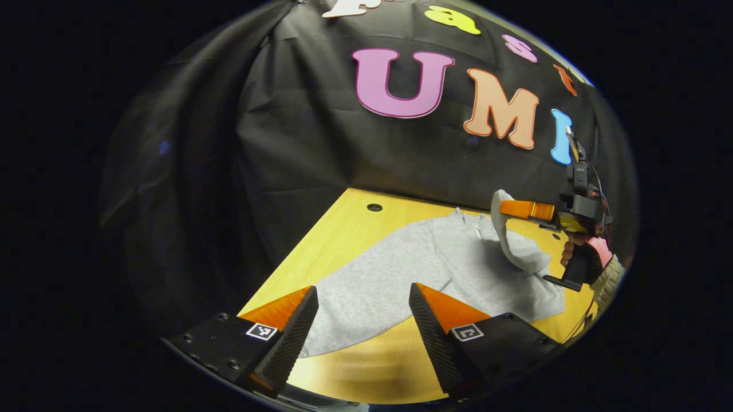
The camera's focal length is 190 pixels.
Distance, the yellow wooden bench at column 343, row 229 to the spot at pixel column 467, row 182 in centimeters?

around 48.0 cm

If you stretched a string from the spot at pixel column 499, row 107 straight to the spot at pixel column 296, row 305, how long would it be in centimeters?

around 76.0 cm

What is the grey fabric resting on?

The grey fabric is resting on a light wooden tabletop.

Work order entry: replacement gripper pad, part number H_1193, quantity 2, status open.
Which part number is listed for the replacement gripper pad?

H_1193

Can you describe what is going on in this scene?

A light grey piece of fabric, which looks like a garment, is spread over a wooden surface. A hand on the right holds a gripper device that has hold of part of the fabric, while another gripper's jaws show at the bottom. Behind them hangs a dark cloth with colorful letters on it.

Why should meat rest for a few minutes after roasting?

Resting helps the meat hold on to its juices, so less runs out when it is sliced.

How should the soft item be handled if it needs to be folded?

Grip it gently by its edges, smooth out the wrinkles, and fold it over slowly so it doesn't bunch up.

